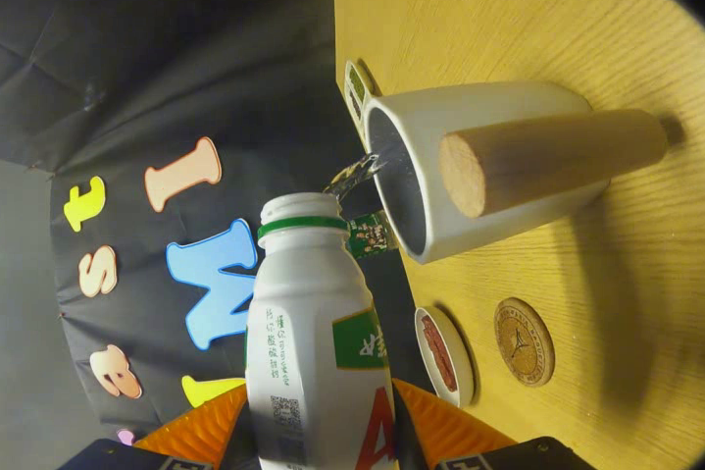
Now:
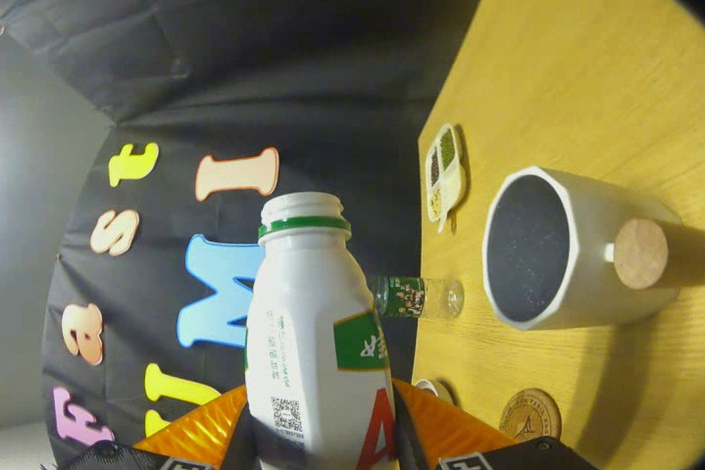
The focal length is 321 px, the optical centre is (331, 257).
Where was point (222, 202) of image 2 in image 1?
[179, 205]
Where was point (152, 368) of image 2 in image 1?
[186, 380]
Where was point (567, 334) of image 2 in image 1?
[518, 235]
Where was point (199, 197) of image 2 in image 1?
[157, 209]
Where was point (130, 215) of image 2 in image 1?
[105, 251]
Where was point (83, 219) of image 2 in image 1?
[66, 273]
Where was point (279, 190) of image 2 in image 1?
[227, 177]
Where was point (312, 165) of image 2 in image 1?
[247, 139]
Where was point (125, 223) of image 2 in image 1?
[104, 260]
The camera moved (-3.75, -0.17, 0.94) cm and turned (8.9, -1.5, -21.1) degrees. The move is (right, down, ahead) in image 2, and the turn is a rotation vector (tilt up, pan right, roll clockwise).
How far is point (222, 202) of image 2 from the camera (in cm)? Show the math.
Match in image 1: (179, 205)
Lens distortion: too large to triangulate
Estimated depth ≈ 89.2 cm
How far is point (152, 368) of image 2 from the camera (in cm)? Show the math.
Match in image 1: (186, 380)
Lens distortion: too large to triangulate
Estimated depth ≈ 75.2 cm
